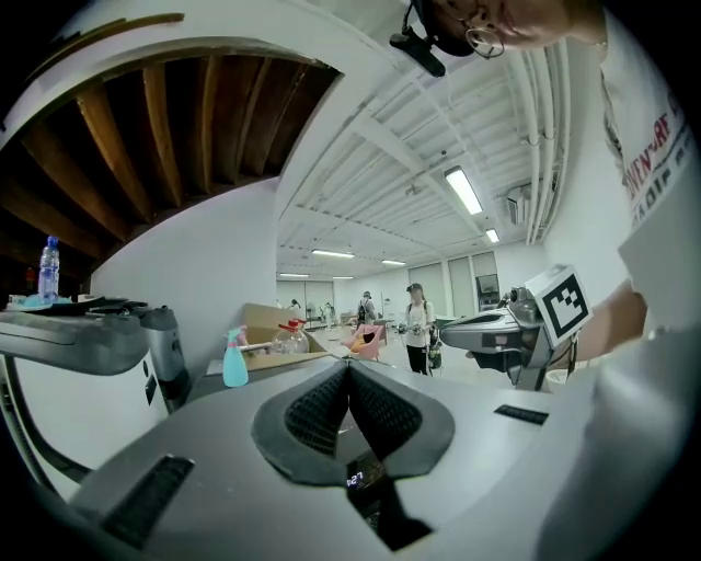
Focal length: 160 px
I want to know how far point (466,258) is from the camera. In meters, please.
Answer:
About 4.243 meters
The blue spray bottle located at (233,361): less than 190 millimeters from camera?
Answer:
No
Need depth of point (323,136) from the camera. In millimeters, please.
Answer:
About 1065 millimeters
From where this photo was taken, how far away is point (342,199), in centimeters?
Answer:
About 239.1 centimeters
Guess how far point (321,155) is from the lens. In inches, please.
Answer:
About 49.6 inches
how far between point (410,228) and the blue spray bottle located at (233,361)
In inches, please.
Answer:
About 149.8 inches
